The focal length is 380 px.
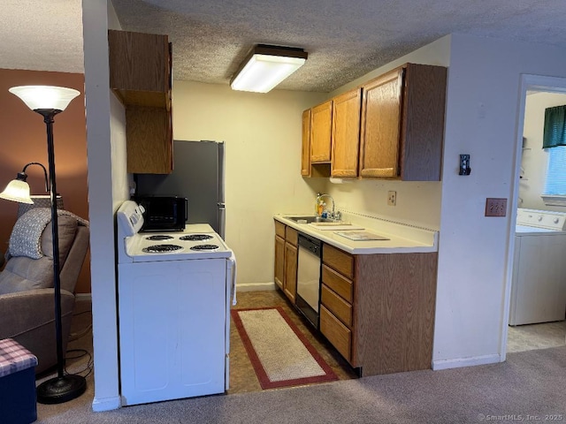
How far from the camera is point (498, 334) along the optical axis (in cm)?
278

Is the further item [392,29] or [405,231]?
[405,231]

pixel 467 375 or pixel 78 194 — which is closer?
pixel 467 375

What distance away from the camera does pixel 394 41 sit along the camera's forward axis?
2633 millimetres

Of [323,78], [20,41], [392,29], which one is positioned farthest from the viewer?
[323,78]

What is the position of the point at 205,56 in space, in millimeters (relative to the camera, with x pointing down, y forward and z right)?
(-1275, 3086, -636)

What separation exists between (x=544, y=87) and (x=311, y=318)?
97.9 inches

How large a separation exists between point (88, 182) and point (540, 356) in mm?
3398

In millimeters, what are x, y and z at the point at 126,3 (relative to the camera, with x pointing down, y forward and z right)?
(-1190, 2146, -897)

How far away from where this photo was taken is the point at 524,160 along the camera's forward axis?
4.40 m

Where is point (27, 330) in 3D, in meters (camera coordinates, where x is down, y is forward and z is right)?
(0.75, 2.38, -1.62)

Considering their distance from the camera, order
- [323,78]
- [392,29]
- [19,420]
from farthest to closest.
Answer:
[323,78]
[392,29]
[19,420]

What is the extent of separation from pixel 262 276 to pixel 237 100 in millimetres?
2025

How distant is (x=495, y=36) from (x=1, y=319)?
3640 millimetres

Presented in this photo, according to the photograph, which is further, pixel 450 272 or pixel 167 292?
pixel 450 272

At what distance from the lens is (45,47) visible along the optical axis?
300 centimetres

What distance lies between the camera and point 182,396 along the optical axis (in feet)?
7.41

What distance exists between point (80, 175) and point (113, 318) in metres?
2.43

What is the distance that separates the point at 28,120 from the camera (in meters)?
3.79

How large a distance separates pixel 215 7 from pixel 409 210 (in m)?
1.93

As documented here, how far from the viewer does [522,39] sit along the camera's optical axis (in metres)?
2.54

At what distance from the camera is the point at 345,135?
3.21 meters

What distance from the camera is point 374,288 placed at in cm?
249
